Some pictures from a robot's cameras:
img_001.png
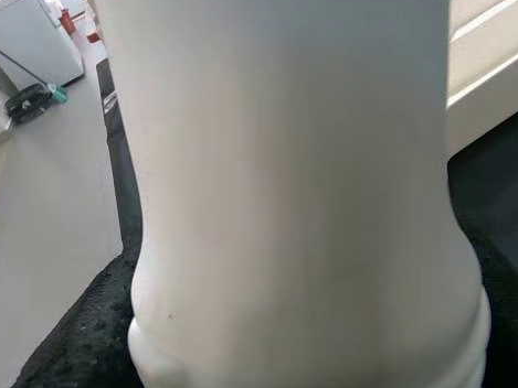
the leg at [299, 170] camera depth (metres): 0.059
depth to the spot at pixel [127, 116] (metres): 0.068
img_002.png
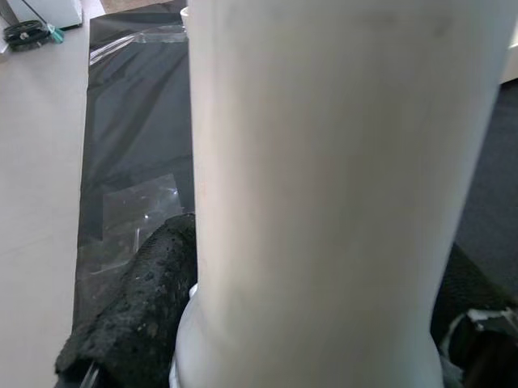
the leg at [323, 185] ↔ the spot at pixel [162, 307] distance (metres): 0.037
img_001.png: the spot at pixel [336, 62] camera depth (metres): 0.057
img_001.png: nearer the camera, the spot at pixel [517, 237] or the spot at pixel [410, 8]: spot at pixel [410, 8]
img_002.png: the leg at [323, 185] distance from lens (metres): 0.052
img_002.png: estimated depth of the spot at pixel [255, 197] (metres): 0.056
